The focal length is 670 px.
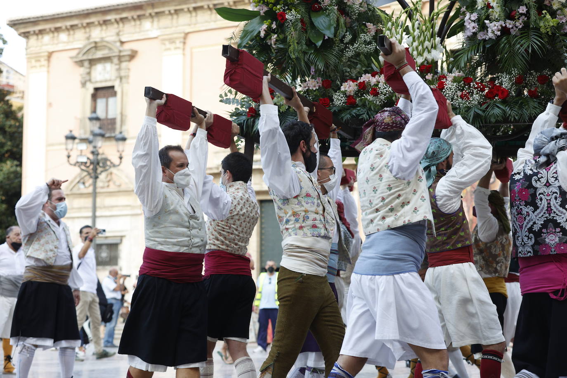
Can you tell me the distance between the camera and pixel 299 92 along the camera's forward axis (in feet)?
18.0

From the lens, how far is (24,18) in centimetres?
2369

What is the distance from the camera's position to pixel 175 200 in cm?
429

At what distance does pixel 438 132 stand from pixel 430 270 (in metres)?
1.27

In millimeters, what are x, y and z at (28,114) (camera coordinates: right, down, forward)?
(-9125, -2678, 23781)

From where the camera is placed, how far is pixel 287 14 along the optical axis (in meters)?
5.32

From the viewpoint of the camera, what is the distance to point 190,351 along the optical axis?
13.5 feet

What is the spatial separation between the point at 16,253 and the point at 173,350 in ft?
19.0

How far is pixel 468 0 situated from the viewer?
5.29 metres

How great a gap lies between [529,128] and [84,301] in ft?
25.5

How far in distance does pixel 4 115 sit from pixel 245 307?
76.6ft

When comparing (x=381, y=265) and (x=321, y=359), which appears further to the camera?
(x=321, y=359)

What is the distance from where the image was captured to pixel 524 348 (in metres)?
3.86

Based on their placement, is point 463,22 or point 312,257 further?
point 463,22

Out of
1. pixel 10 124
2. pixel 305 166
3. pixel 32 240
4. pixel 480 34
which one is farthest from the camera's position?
pixel 10 124

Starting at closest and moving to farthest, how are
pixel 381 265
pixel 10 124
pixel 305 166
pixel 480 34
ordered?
1. pixel 381 265
2. pixel 305 166
3. pixel 480 34
4. pixel 10 124

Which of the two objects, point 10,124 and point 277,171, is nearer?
point 277,171

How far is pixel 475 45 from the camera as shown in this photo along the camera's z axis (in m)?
5.23

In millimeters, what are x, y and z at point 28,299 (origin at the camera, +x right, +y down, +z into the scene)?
(-2400, 1044, 6266)

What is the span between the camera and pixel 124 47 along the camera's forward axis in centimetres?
2303

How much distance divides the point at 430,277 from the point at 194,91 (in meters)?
18.0

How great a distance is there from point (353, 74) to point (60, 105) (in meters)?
20.0

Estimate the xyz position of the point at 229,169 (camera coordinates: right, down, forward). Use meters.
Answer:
(-0.42, -0.15, 5.14)
